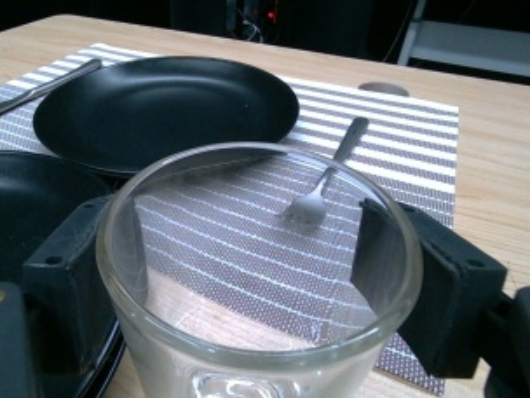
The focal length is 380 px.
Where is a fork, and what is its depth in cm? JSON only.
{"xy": [305, 212], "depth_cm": 11.1}
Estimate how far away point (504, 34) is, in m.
1.385
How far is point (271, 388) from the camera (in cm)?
6.1
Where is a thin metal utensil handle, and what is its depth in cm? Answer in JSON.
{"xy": [0, 109], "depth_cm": 35.6}
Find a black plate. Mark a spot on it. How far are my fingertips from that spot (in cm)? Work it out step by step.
Where the fingertips would meet: pixel (243, 231), depth ≈ 11.2 cm
Black plate: pixel (149, 109), depth ≈ 34.2 cm
Forward = object depth − fingertip depth = 34.2 − 11.2 = 23.0 cm
Right of the fingertips ≈ -6.7 cm
Down from the fingertips ≈ -9.7 cm
Straight-line distance = √(forward² + right² + down²) = √(23.0² + (-6.7)² + (-9.7)²) = 25.8 cm
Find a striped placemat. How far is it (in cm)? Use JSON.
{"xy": [403, 156], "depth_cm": 29.4}
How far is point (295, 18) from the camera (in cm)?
181.9
